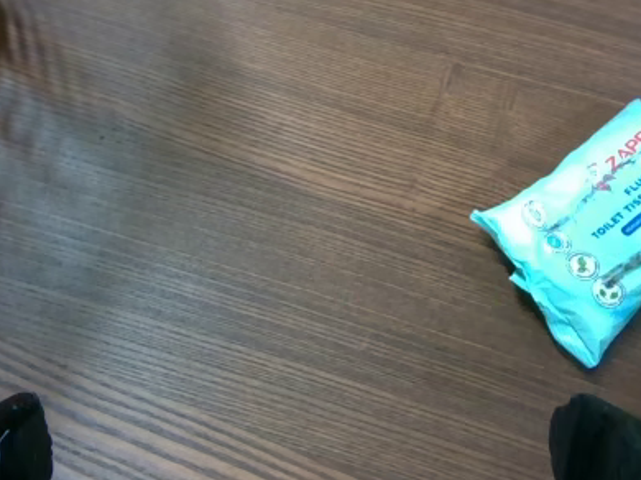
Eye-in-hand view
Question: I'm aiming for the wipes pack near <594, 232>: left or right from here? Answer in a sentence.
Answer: To grasp the wipes pack near <594, 232>, the jaws have to slide right.

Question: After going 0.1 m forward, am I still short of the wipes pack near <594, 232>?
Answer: Yes.

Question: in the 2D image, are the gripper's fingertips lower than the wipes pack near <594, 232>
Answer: Yes.

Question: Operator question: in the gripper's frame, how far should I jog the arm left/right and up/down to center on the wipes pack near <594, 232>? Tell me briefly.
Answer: Move 0.132 m right and 0.034 m down.

